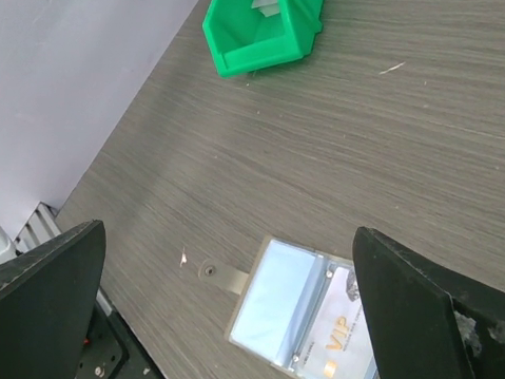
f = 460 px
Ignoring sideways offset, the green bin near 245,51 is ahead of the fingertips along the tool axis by 37.3 centimeters.
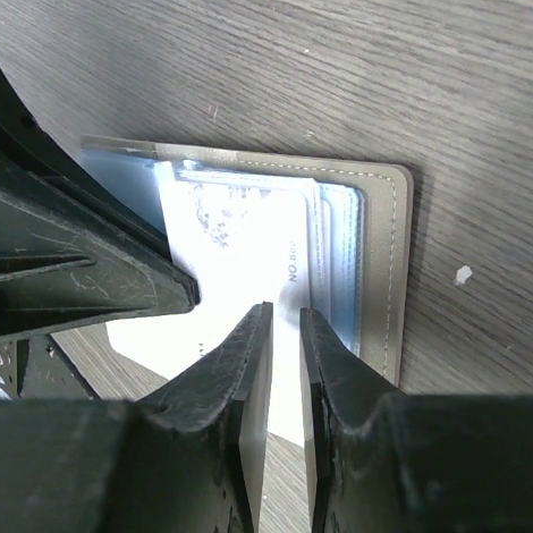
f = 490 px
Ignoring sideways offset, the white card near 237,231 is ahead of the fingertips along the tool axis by 2.5 centimeters.
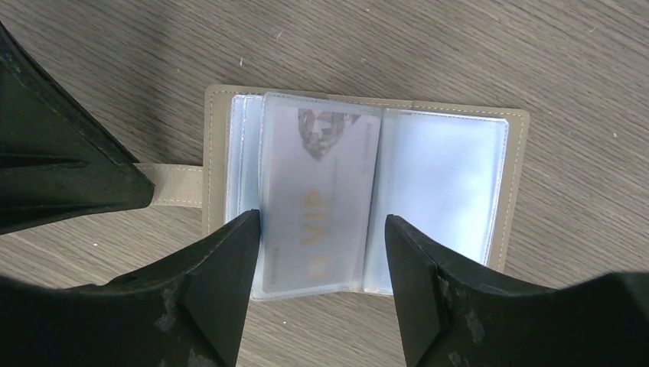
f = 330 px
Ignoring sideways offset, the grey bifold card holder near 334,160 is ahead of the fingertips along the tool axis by 2.4 centimeters.
